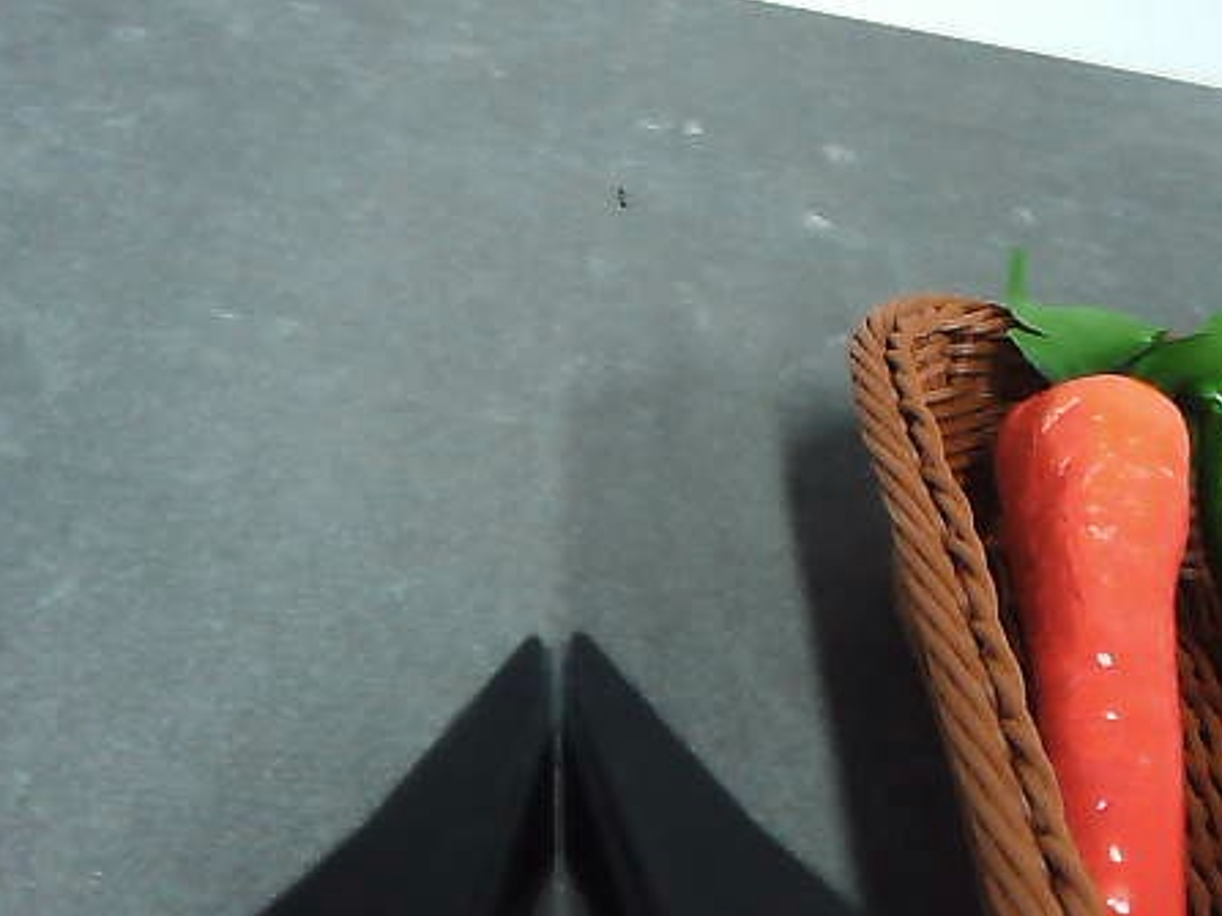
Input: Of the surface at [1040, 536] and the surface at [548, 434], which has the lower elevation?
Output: the surface at [548, 434]
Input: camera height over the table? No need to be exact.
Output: 213 millimeters
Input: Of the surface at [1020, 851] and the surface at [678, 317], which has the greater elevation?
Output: the surface at [1020, 851]
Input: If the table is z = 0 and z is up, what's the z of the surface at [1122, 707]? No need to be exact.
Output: 46 millimeters
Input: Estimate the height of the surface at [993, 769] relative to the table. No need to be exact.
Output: 64 millimeters
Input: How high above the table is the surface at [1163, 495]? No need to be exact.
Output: 65 millimeters
